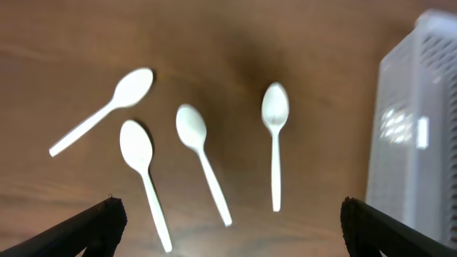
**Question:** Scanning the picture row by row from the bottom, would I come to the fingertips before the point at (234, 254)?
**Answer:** No.

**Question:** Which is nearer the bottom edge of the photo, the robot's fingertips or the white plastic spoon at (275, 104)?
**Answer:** The robot's fingertips are closer to the bottom edge than the white plastic spoon at (275, 104).

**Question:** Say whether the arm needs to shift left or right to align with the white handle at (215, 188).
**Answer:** Easy: left.

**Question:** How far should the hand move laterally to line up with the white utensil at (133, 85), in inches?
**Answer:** It's 5.2 in to the left.

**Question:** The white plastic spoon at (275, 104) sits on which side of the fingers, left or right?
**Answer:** Confirmed: right.

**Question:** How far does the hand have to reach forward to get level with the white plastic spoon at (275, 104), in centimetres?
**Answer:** Roughly 23.3 cm ahead of the tips.

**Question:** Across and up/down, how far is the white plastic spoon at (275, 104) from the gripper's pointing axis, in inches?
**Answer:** It's 2.4 in to the right and 1.5 in down in the gripper's frame.

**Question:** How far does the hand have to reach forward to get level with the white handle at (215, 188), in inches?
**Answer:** Roughly 6.6 in.

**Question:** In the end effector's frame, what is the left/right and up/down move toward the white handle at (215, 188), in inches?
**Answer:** The in-plane displacement from the gripper axis to the white handle at (215, 188) amounts to 0.8 in to the left and 5.1 in down.

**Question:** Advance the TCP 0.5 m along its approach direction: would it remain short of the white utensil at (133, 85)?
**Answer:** no

